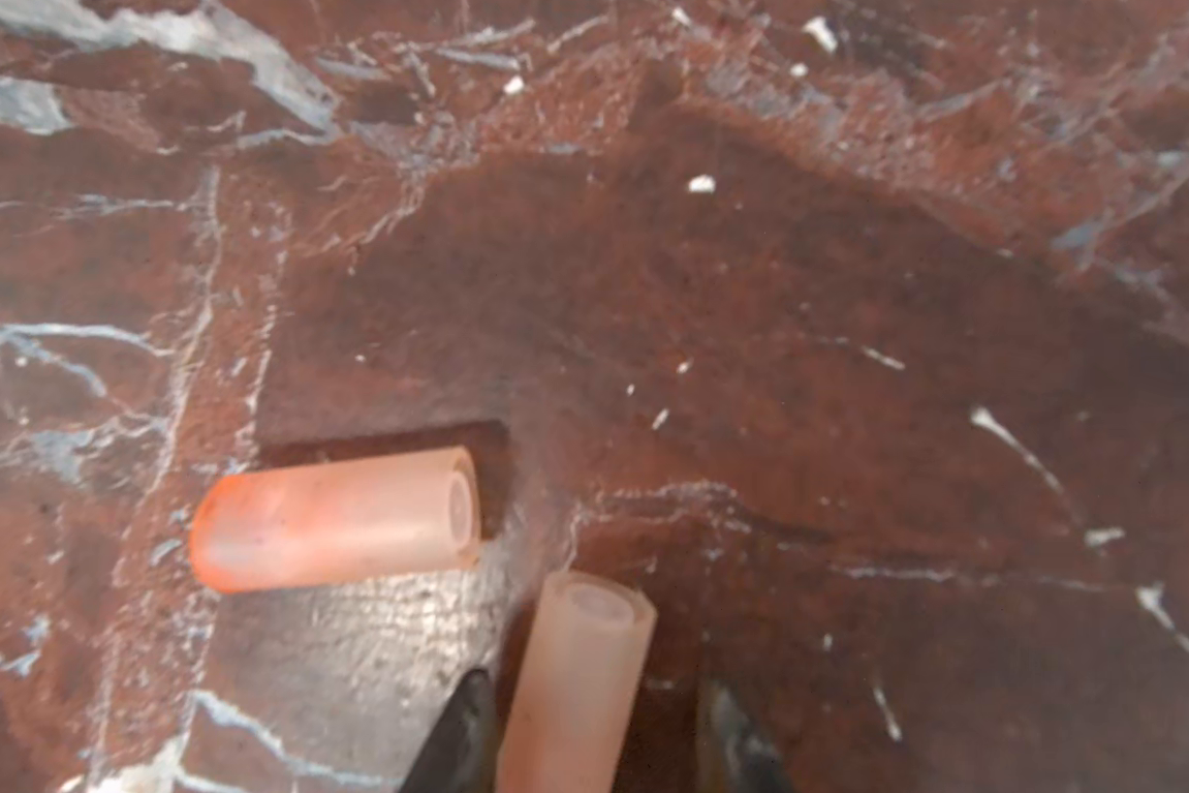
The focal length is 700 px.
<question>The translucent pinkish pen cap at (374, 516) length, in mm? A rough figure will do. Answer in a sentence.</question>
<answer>My estimate is 38 mm.</answer>
